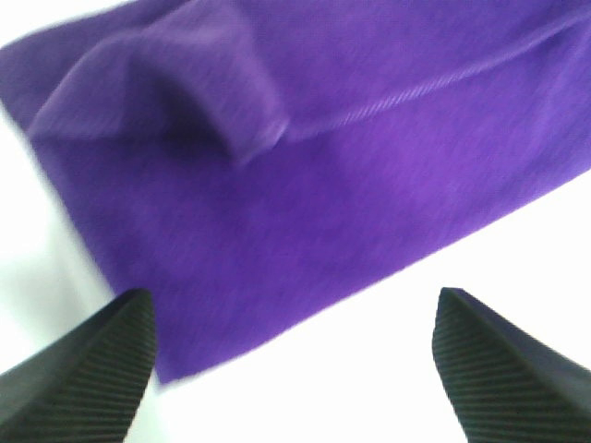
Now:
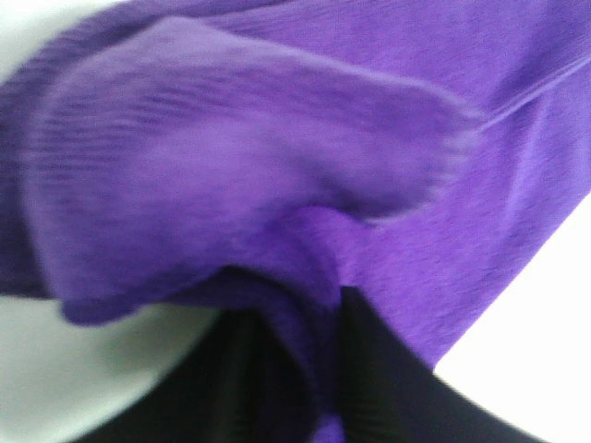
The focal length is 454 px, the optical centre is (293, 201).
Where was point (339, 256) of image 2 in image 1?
[346, 173]
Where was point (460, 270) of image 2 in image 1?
[468, 196]
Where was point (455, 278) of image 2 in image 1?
[463, 201]
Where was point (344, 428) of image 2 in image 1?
on the gripper
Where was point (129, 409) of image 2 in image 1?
on the gripper
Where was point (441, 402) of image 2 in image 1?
on the gripper
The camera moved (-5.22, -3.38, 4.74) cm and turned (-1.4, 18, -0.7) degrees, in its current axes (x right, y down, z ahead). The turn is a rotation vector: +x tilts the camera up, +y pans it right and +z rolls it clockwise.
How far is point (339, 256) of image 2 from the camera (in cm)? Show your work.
In image 1: (346, 173)
Lens distortion: small
With the camera's turn undone = (346, 173) rotated by (1.4, -18, 0.7) degrees = (202, 161)
Parallax in x = 202 - 339 = -137 px
Pixels from centre = 202 - 293 = -91 px
Depth = (focal length * move right - pixels from centre * move ahead) / parallax = (454 * (-5.22) - (-91) * 4.74) / (-137) = (-2369.88 - (-431.34)) / (-137) = -1938.54 / (-137) = 14.1 cm
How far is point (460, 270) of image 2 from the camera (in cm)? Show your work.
In image 1: (468, 196)
Lens distortion: small
With the camera's turn undone = (468, 196) rotated by (1.4, -18, 0.7) degrees = (318, 187)
Parallax in x = 318 - 460 = -142 px
Pixels from centre = 318 - 293 = 25 px
Depth = (focal length * move right - pixels from centre * move ahead) / parallax = (454 * (-5.22) - 25 * 4.74) / (-142) = (-2369.88 - 118.5) / (-142) = -2488.38 / (-142) = 17.5 cm
